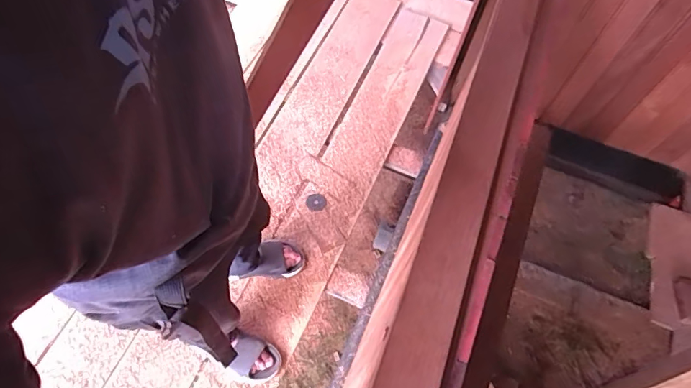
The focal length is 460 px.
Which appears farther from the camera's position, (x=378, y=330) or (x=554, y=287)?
(x=554, y=287)

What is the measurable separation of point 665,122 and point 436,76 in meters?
0.713

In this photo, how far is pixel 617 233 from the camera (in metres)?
2.325

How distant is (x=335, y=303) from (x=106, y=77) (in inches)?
76.61

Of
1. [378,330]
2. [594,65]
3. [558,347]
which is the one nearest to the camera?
[378,330]

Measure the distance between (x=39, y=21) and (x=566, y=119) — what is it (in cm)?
154.2

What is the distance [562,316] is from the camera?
6.775 ft

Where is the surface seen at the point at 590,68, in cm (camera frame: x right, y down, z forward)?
(67.2, -34.5, 132.0)

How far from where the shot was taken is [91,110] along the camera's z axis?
200mm

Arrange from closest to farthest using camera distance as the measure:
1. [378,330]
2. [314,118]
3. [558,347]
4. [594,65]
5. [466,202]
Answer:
[466,202]
[378,330]
[594,65]
[314,118]
[558,347]

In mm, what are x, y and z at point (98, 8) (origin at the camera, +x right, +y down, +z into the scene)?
(-106, -80, 192)

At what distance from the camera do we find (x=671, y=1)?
109.5cm

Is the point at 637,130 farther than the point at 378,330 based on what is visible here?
Yes

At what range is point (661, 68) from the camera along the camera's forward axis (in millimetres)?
1217

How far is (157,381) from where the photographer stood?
112.6 cm

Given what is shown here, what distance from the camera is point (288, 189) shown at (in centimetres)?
142.5

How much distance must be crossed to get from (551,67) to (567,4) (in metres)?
0.221

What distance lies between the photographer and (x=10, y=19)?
156 mm

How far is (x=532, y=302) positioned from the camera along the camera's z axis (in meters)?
2.078

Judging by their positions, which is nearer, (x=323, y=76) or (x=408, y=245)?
(x=408, y=245)

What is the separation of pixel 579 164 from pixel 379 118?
2.330 ft

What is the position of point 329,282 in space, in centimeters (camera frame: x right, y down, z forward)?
(-4.8, 25.5, 130.5)

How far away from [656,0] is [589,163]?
64.2 centimetres
